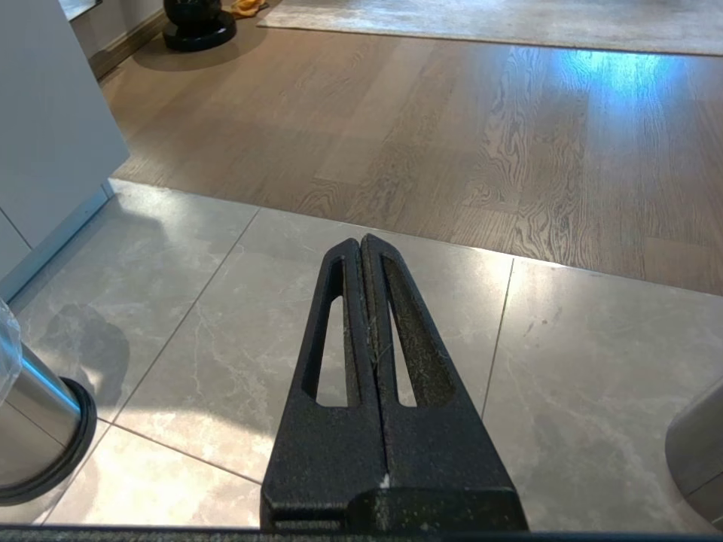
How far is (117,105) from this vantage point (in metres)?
1.512

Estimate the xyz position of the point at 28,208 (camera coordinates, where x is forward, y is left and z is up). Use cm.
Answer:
(91.1, 66.5, 12.4)

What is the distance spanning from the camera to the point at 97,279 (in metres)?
1.007

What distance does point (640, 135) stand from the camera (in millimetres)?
1280

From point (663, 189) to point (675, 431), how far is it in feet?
2.029

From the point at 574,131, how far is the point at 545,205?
0.317m

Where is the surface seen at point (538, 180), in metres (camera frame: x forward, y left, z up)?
(1.182, -0.413, 0.213)

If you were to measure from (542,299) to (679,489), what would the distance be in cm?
35.6

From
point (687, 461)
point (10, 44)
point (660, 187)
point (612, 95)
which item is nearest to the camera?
point (687, 461)

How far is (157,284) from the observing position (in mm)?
993

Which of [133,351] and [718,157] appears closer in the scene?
[133,351]

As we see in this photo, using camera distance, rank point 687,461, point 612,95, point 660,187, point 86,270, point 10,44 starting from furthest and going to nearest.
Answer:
point 612,95 > point 660,187 > point 86,270 > point 10,44 > point 687,461

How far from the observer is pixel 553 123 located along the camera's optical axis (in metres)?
1.335

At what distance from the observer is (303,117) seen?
1.409 metres

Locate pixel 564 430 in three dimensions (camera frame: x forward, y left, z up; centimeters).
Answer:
(76.7, -30.9, -24.5)

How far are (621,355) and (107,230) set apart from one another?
109.9cm

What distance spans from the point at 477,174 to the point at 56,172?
946 millimetres

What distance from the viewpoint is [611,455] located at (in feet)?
2.426

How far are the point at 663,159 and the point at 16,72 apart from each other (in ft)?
4.607

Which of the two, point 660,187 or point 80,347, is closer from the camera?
point 80,347

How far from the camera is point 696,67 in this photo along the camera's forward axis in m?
1.498

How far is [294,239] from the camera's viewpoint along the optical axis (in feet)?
3.512

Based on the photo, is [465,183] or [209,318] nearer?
[209,318]
